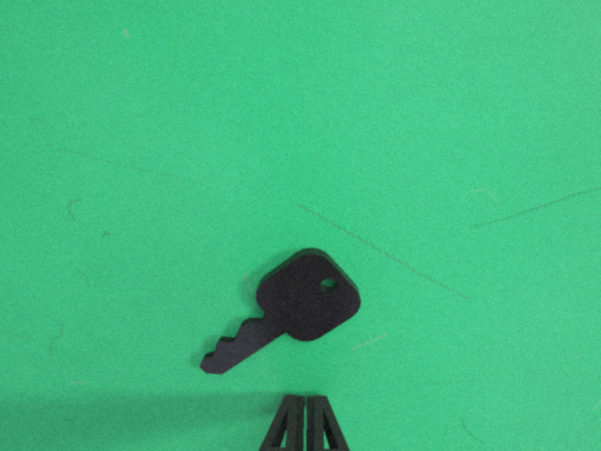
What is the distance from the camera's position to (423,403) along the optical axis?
4.40 inches

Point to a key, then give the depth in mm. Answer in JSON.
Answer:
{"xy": [290, 308], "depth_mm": 96}

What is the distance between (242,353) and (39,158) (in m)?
0.064

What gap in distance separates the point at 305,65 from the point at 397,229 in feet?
0.130

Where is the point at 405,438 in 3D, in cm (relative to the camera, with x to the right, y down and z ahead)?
(3.0, 6.1, 11.8)

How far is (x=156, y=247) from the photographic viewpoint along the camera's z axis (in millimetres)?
94

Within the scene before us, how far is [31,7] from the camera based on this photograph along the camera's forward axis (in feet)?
0.242

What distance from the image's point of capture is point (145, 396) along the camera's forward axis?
11.4cm

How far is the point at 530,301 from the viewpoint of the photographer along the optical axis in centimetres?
9.7

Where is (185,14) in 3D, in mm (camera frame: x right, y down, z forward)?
(-21, -38, 73)

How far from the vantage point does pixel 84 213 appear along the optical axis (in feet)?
0.297

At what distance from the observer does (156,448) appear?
0.123 m

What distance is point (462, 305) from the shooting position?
0.322 ft
